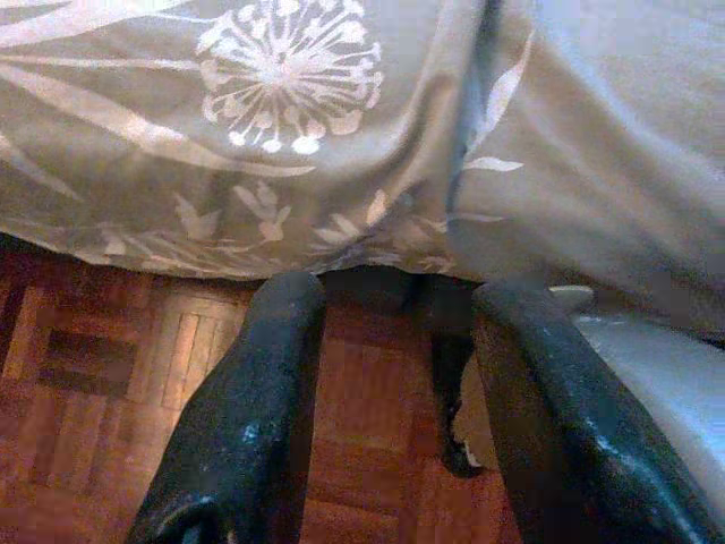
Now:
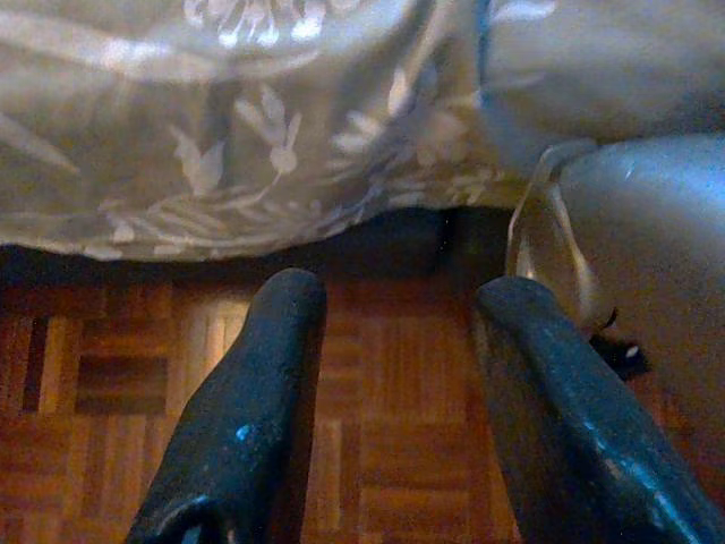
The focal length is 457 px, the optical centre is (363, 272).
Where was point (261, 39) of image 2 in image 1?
[265, 145]
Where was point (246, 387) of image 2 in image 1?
on the gripper
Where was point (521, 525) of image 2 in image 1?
on the gripper
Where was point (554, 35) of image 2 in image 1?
[514, 191]
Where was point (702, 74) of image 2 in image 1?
[632, 243]
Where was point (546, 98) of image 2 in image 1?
[504, 232]
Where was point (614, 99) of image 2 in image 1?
[560, 244]
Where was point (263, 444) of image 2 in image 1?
on the gripper
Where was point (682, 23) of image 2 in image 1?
[618, 205]
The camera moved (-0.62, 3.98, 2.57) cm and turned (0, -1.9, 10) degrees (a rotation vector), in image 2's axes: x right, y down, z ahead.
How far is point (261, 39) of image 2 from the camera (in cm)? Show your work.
Same point in image 1: (265, 145)
Lens distortion: small
Without the rotation = (265, 145) rotated by (0, 1.9, -10) degrees = (260, 163)
Parallax in y = 163 - 39 = 124 px
Pixels from centre = 163 - 272 = -109 px
Depth = (focal length · move down - pixels from centre · move ahead) / parallax = (457 · 3.98 - (-109) · 2.57) / 124 = (1818.86 - (-280.13)) / 124 = 2098.99 / 124 = 16.9 cm
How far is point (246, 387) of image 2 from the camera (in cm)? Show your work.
Same point in image 1: it moves with the camera, so can't triangulate
Depth ≈ 6.1 cm
